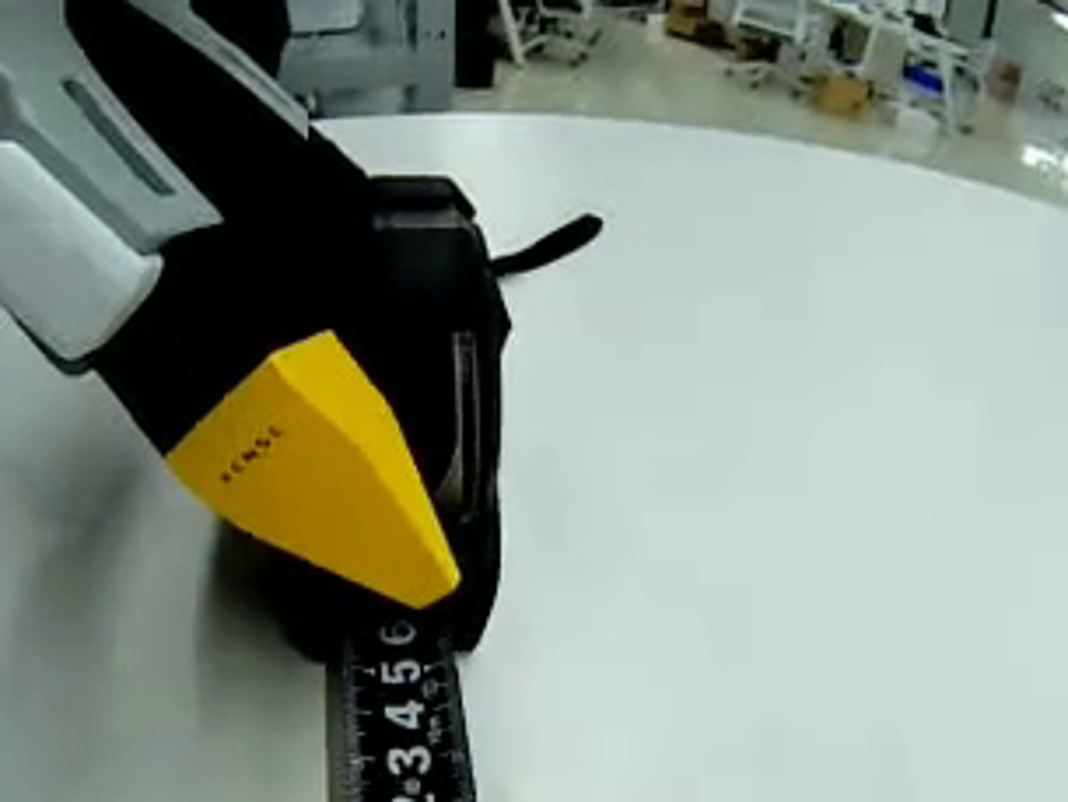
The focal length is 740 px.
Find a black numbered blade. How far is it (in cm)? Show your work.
Position in the image: (407, 772)
Edges: (343, 786), (472, 770)
Size in the image = sqrt((472 - 343)**2 + (786 - 770)**2) = 130 px
Actual size ~ 2.3 cm
Depth = focal length * actual size / size in the image = 740 * 2.3 / 130 = 13.1 cm
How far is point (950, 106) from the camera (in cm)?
324.9
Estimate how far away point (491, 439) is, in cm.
15.1
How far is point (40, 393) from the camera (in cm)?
24.2
